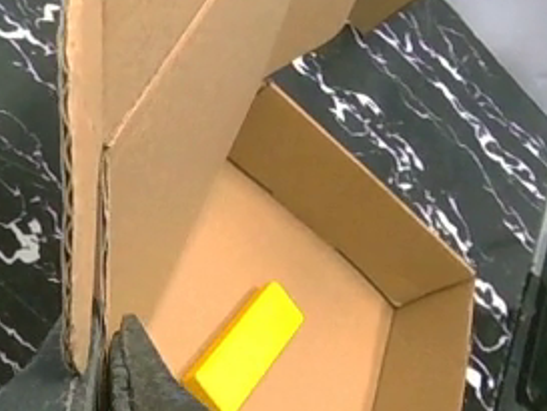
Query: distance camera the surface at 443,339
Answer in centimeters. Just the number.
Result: 49.3
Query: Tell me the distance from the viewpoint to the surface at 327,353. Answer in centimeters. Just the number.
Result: 48.2
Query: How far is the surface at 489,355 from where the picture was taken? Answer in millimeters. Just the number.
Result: 603
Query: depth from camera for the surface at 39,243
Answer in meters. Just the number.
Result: 0.379
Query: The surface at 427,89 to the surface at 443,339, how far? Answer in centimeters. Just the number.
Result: 27.4
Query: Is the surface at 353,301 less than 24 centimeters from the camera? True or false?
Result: false
